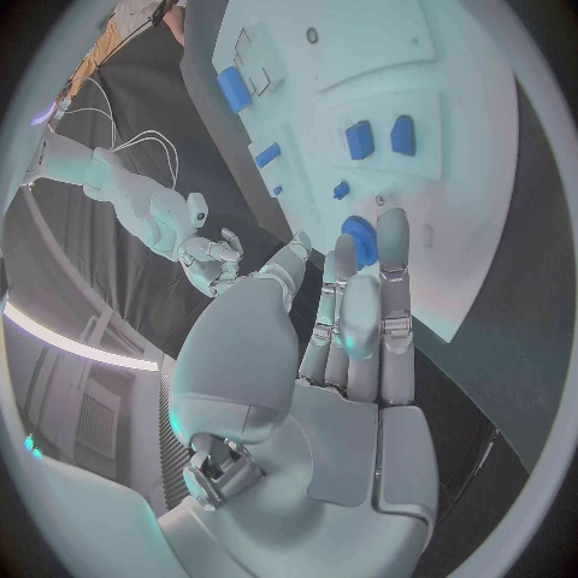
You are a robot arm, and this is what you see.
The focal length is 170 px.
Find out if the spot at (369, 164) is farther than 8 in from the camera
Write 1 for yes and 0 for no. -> 0
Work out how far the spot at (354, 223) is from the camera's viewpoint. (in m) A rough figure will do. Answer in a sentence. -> Looking through the camera, the spot at (354, 223) is about 0.19 m away.
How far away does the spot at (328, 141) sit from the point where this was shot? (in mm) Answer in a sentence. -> The spot at (328, 141) sits 146 mm from the camera.
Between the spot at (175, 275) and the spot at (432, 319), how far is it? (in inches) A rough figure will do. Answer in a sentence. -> The vector from the spot at (432, 319) to the spot at (175, 275) has a length of 54 in.
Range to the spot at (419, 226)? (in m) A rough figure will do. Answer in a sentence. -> Seen from the camera, the spot at (419, 226) lies at a depth of 0.12 m.
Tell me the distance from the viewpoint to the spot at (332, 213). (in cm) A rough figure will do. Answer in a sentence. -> The distance from the camera to the spot at (332, 213) is 24 cm.
